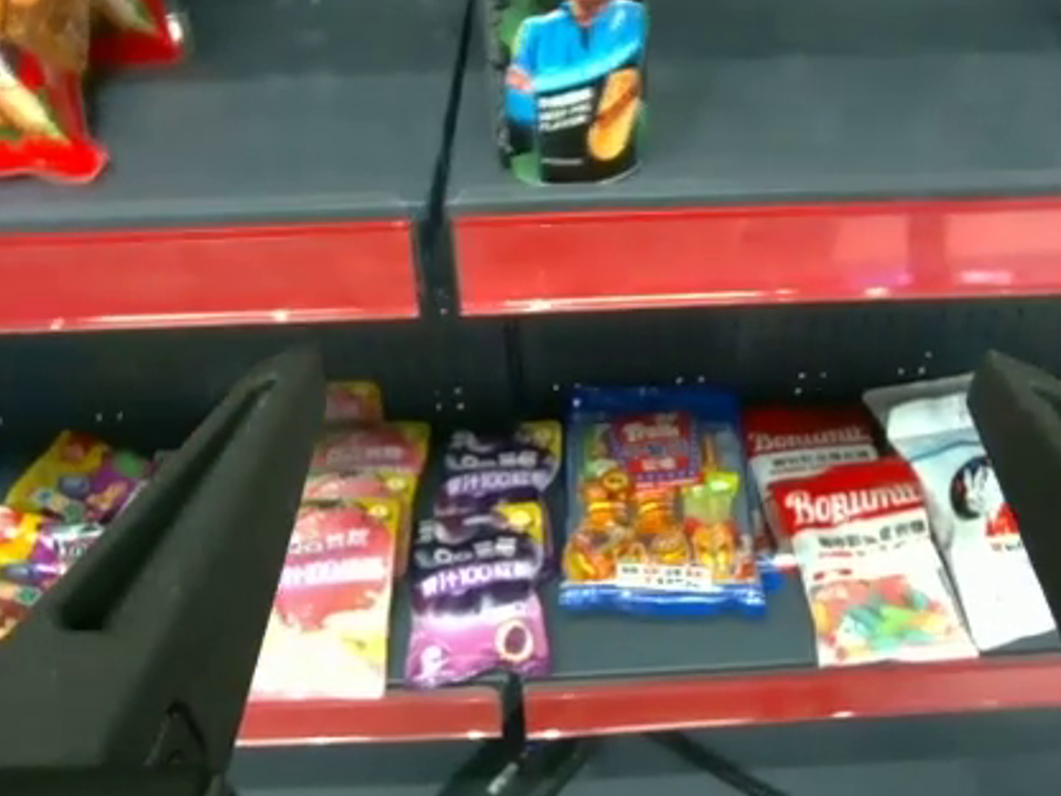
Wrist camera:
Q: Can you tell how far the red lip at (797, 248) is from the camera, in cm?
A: 33.8 centimetres
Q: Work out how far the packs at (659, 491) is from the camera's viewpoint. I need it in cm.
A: 70.8 centimetres
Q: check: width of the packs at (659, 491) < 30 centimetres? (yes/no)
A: yes
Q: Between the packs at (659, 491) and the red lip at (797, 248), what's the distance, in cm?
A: 39.3 centimetres
